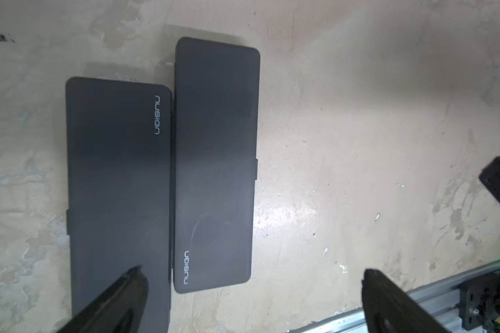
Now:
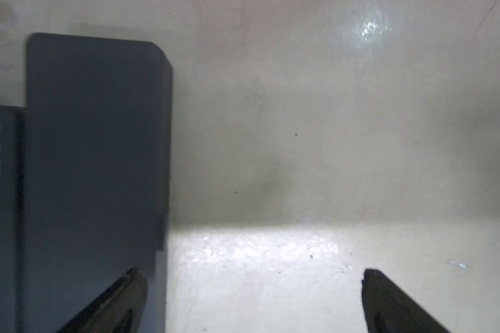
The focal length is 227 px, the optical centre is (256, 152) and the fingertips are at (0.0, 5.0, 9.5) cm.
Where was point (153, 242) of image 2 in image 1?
[252, 172]
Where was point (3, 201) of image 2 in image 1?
[162, 149]
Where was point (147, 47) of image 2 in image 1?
[253, 52]
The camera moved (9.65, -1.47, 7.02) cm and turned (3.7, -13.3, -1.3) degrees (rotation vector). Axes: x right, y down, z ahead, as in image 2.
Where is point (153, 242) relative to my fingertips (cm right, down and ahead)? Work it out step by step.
Match in image 1: (252, 172)
Lens distortion: small
With the camera's turn undone = (252, 172) rotated by (-3.7, 13.3, 1.3) degrees = (305, 188)
Shift in x = 305 - 153 = 152 px
Pixels from centre = 305 - 256 = 49 px
Depth = (focal length × move right - pixels from centre × move ahead) / shift = (227 × 9.65 - 49 × 7.02) / 152 = (2190.55 - 343.98) / 152 = 1846.57 / 152 = 12.1 cm
Right of the camera ≈ -5.6 cm
Down from the camera ≈ 4.5 cm
From the fingertips = (right, down, depth) - fingertips = (-5.6, 4.5, 12.1) - (0.0, 5.0, 9.5) = (-5.6, -0.5, 2.6) cm
Is that point where the fingertips would close? no
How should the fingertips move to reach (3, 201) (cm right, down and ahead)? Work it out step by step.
Match in image 1: (162, 149)
Lens distortion: small
With the camera's turn undone = (162, 149) rotated by (-3.7, 13.3, 1.3) degrees = (219, 162)
Shift in x = 219 - 3 = 216 px
Pixels from centre = 219 - 256 = -37 px
Depth = (focal length × move right - pixels from centre × move ahead) / shift = (227 × 9.65 - (-37) × 7.02) / 216 = (2190.55 - (-259.74)) / 216 = 2450.29 / 216 = 11.3 cm
Right of the camera ≈ -12.7 cm
Down from the camera ≈ 2.3 cm
From the fingertips = (right, down, depth) - fingertips = (-12.7, 2.3, 11.3) - (0.0, 5.0, 9.5) = (-12.7, -2.7, 1.8) cm
Is that point where the fingertips would close? no
